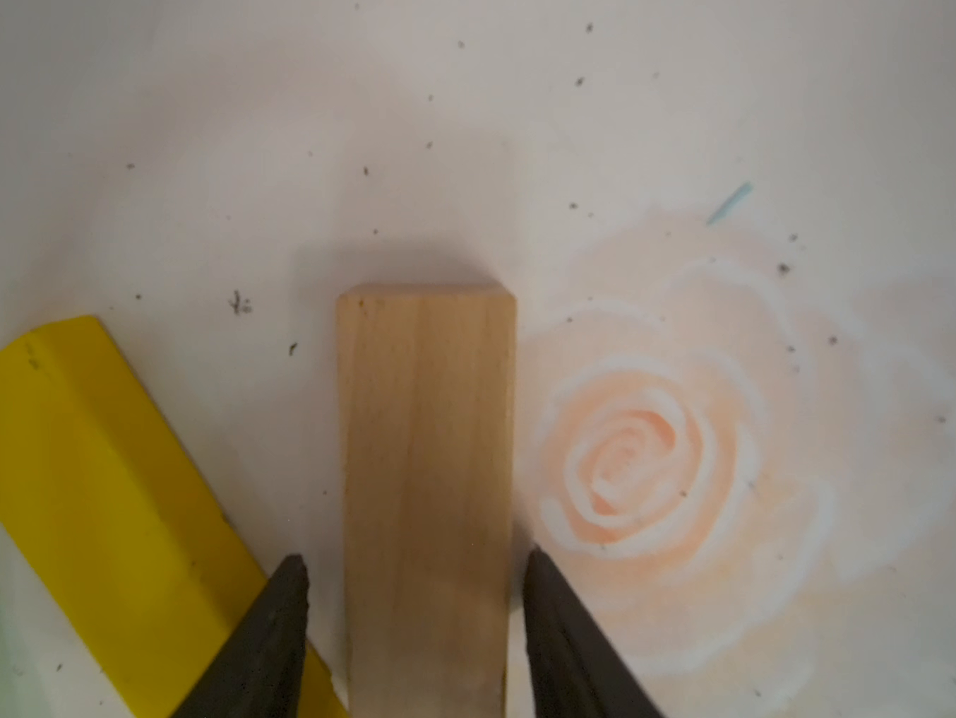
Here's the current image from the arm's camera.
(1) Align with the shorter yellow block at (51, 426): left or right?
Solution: left
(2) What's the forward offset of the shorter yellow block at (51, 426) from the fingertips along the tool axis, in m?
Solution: 0.007
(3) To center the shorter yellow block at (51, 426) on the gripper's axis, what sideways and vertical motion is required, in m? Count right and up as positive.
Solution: -0.068, 0.031
